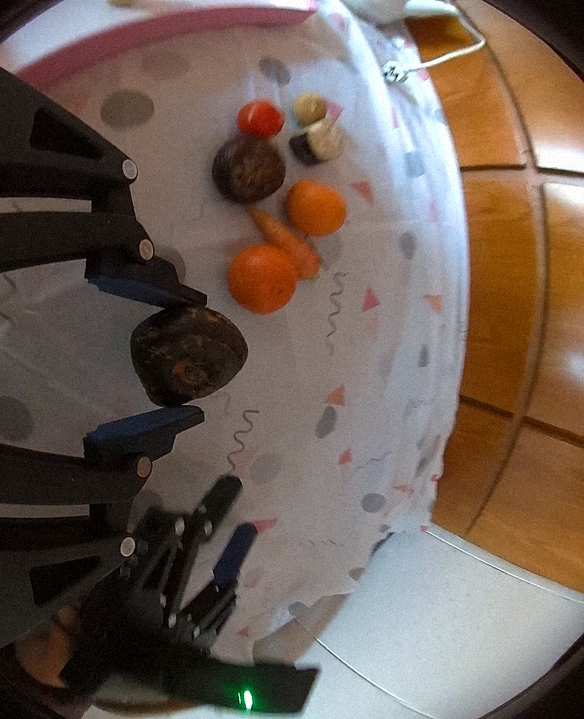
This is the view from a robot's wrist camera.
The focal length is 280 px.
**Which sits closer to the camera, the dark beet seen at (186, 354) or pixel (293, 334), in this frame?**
The dark beet seen at (186, 354), by the look of it.

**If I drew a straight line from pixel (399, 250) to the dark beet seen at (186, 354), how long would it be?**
The distance is about 23.9 cm.

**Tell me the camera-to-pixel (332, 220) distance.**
About 15.1 cm from the camera.

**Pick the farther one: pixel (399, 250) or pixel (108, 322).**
That would be pixel (399, 250).

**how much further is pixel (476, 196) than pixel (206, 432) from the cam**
Depth difference is 9.4 cm.

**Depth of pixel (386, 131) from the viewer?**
It's roughly 19.2 cm from the lens.

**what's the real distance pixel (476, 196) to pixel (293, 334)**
About 36.3 cm.

